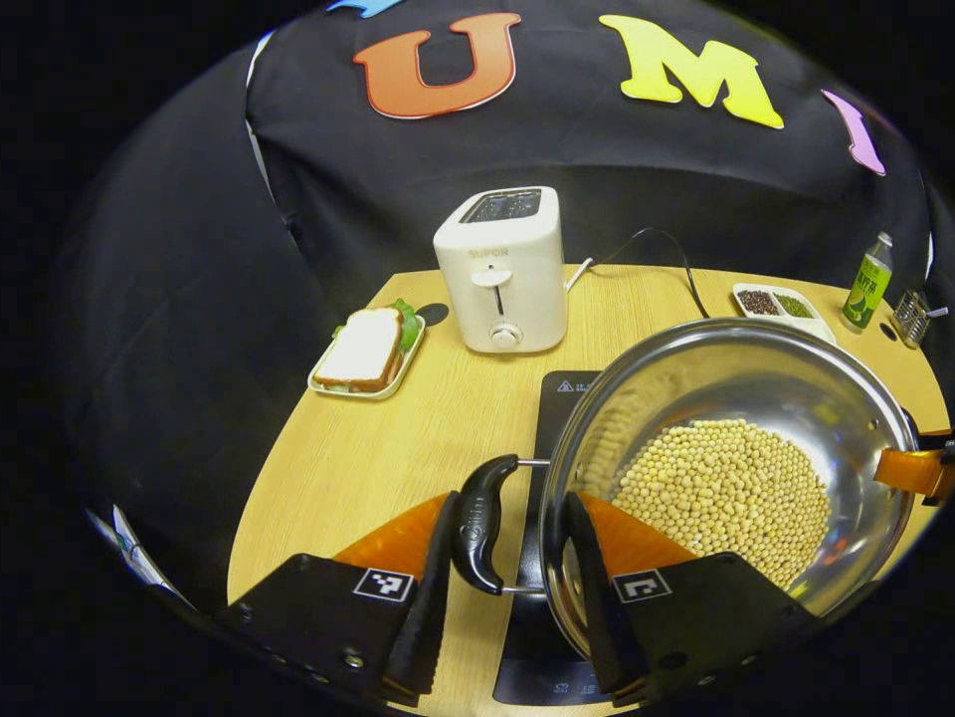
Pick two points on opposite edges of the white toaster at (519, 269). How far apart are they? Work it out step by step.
Real size ~ 11.1 cm
Opposite edges: (444, 276), (563, 266)
Size in the image = sqrt((563 - 444)**2 + (276 - 266)**2) = 119 px
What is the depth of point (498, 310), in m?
0.30
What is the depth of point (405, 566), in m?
0.08
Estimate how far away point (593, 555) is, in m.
0.08
